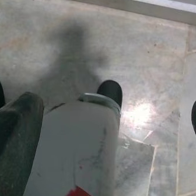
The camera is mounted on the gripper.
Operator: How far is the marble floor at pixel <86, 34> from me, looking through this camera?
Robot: The marble floor at pixel <86, 34> sits about 62.6 cm away.
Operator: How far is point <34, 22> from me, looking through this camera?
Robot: Point <34, 22> sits about 62.6 cm away.
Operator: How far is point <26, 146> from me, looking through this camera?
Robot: Point <26, 146> sits about 7.8 cm away.
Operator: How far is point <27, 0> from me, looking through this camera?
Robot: Point <27, 0> sits about 61.4 cm away.
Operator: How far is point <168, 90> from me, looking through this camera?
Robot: Point <168, 90> sits about 62.6 cm away.
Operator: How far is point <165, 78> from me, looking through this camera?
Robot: Point <165, 78> sits about 62.5 cm away.
